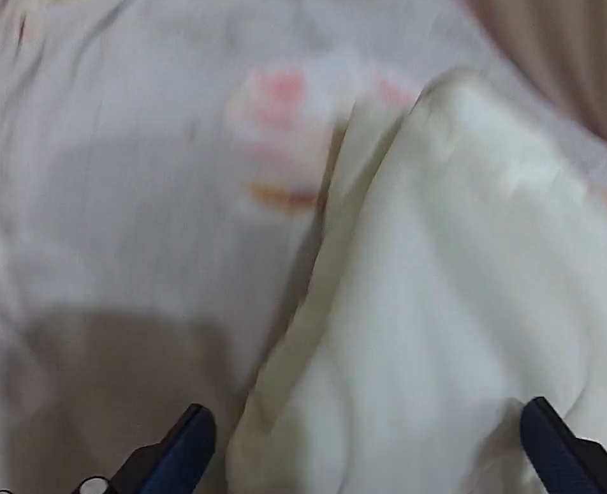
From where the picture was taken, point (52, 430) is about 0.10 m away.
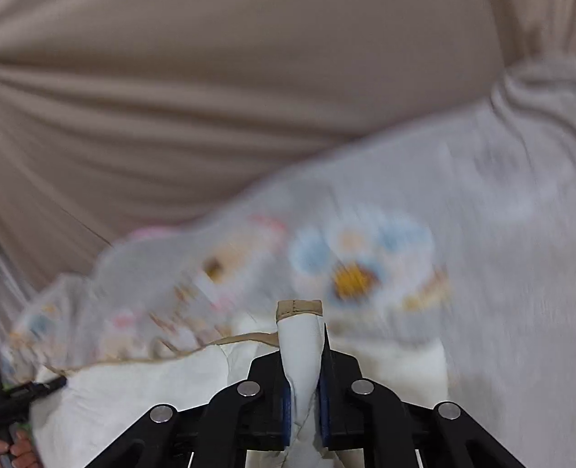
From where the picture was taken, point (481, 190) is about 0.28 m away.
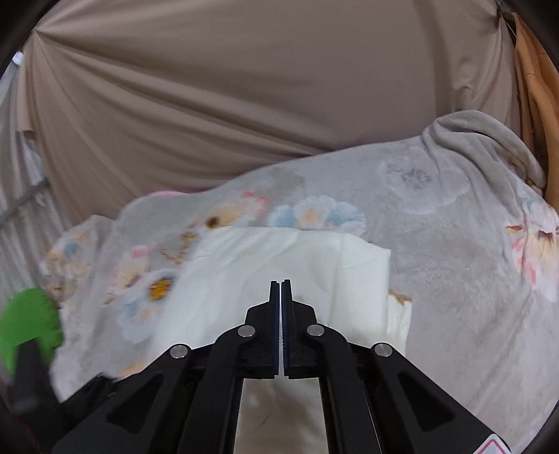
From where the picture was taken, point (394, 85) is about 0.35 m away.
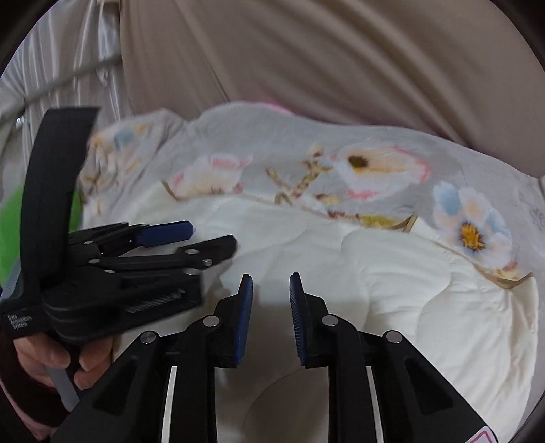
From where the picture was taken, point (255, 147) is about 0.42 m away.
